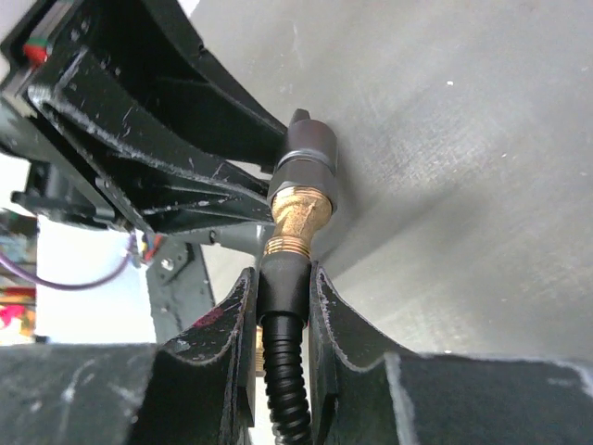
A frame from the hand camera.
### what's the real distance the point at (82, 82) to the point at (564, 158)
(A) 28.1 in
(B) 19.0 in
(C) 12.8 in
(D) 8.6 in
(D) 8.6 in

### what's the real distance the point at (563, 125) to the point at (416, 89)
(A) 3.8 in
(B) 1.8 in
(A) 3.8 in

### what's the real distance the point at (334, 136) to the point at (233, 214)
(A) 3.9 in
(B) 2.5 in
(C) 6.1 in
(B) 2.5 in

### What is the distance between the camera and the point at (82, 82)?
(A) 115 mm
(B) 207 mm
(A) 115 mm

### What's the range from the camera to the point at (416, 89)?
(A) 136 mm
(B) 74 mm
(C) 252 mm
(C) 252 mm

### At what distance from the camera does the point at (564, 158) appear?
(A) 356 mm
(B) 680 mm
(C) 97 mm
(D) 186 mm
(D) 186 mm

